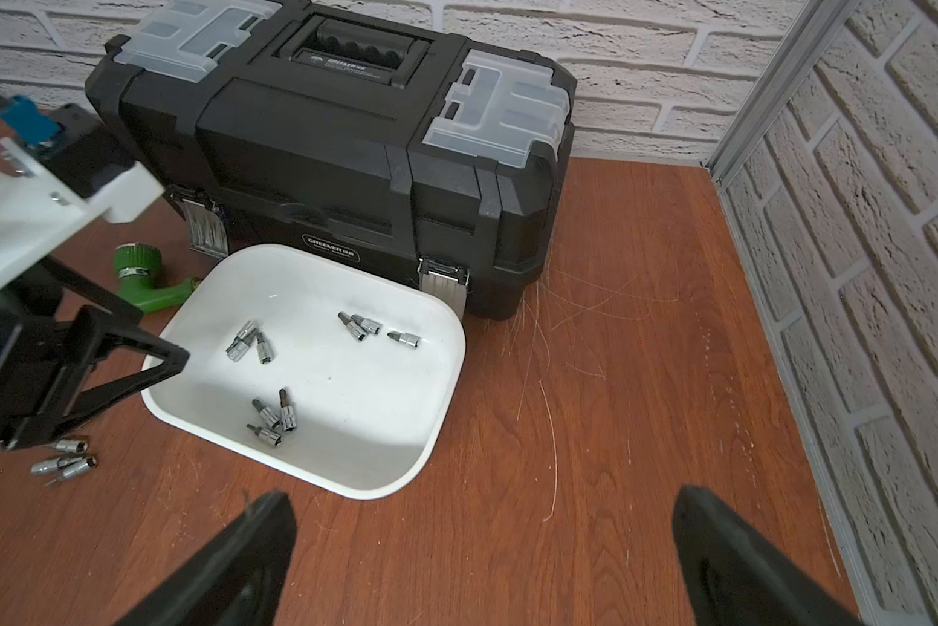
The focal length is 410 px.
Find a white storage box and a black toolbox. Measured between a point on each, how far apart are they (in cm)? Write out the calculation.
White storage box: at (371, 391), depth ≈ 38.4 cm
Black toolbox: at (371, 142), depth ≈ 30.8 cm
Difference in the image plane ≈ 19.6 cm
Depth difference = 38.4 - 30.8 = 7.6 cm
Total distance = √(difference in the image plane² + depth difference²) = √(19.6² + 7.6²) = 21.0 cm
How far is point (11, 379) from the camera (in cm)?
19.1
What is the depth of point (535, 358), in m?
0.417
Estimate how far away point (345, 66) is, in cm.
35.8
